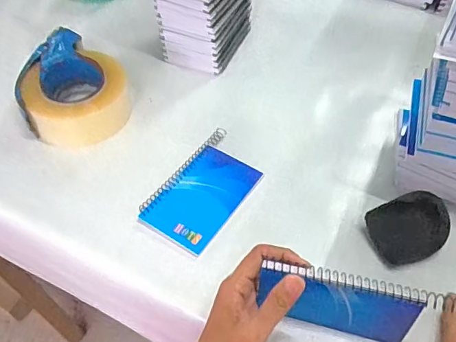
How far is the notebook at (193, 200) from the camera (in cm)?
51.7
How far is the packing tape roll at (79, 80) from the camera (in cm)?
57.9
